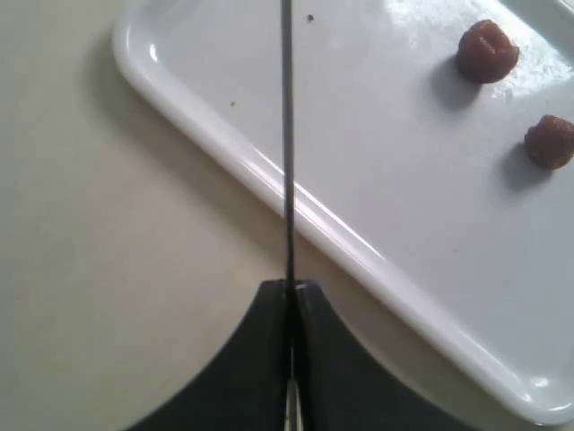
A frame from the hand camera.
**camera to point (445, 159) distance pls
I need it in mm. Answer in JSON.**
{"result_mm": 213}

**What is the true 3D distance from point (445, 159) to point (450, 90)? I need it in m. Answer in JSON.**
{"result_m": 0.038}

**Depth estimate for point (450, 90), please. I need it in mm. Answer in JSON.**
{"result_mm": 224}

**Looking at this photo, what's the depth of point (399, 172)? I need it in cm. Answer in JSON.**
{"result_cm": 20.7}

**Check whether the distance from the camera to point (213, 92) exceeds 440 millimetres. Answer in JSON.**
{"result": false}

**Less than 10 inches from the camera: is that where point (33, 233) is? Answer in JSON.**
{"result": true}

